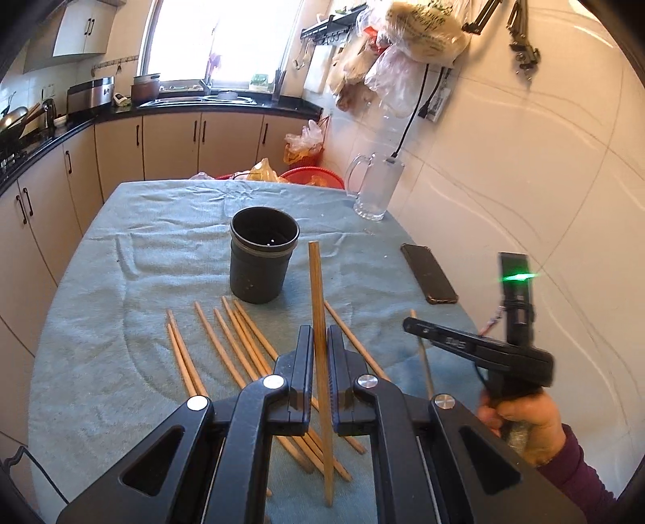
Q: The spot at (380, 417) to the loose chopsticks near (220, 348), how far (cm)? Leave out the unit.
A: 23.6
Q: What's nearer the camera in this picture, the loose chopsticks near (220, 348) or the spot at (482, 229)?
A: loose chopsticks near (220, 348)
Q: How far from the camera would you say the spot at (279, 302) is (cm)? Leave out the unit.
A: 33.3
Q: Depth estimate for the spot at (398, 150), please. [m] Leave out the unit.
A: 0.714
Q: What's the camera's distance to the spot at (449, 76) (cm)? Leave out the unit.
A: 47.4
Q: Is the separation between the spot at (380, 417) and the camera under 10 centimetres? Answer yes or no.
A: yes
